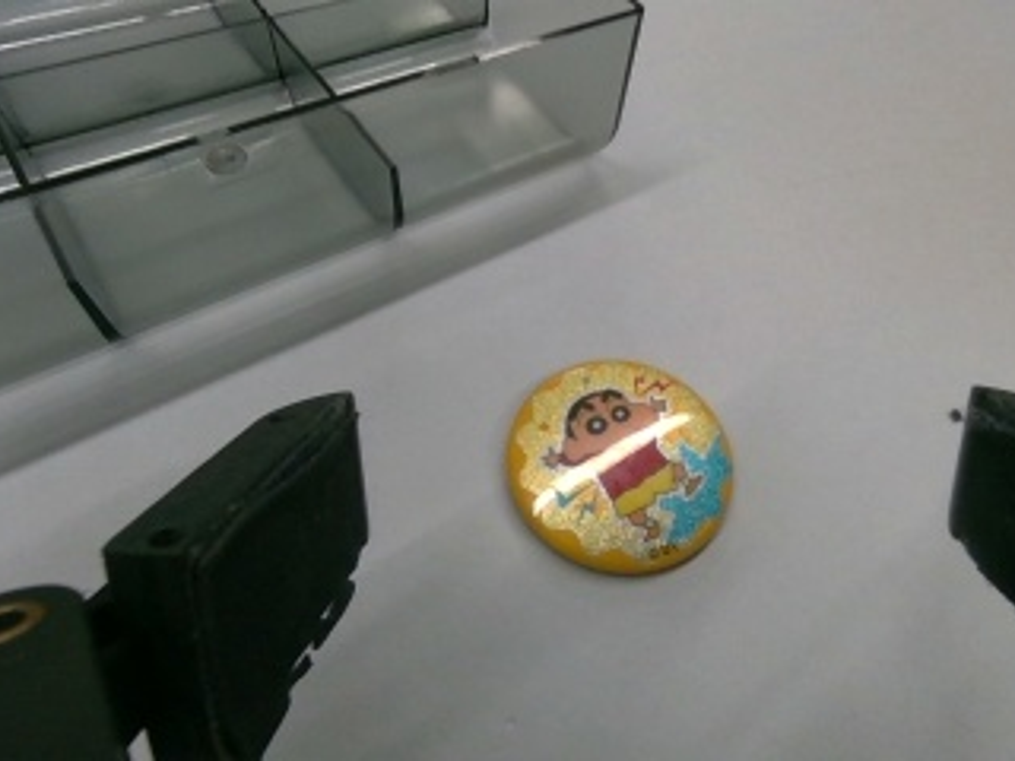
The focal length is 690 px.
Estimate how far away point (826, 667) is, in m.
0.120
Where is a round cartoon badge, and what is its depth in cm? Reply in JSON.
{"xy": [616, 442], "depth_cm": 13.3}
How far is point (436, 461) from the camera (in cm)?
13.2
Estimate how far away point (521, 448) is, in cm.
13.1
